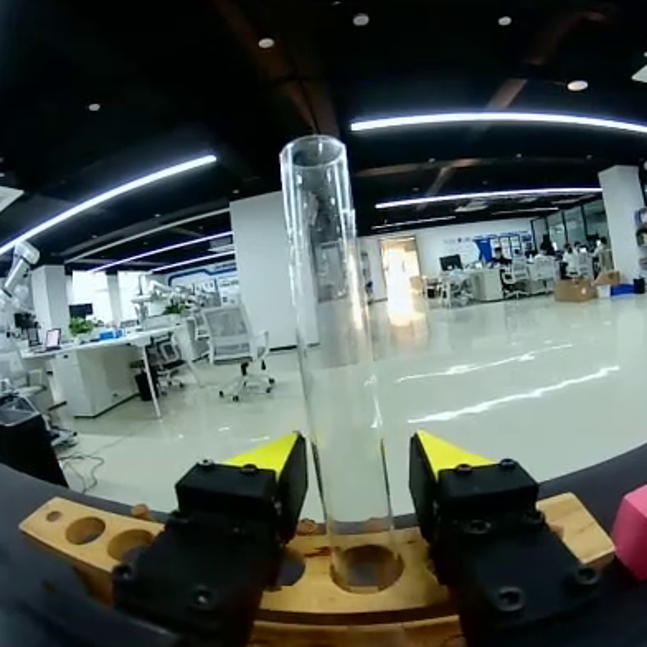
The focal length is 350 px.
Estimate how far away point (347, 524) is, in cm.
8.8
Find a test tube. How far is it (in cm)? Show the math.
Position in the image: (334, 345)
Edges: (301, 368), (372, 359)
Size in pixels = sqrt((372 - 301)**2 + (368 - 359)**2) = 72 px
Actual size ~ 2.0 cm
Depth = focal length * actual size / size in pixels = 350 * 2.0 / 72 = 9.7 cm
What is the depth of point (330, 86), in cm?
279.0
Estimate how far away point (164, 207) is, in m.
4.702
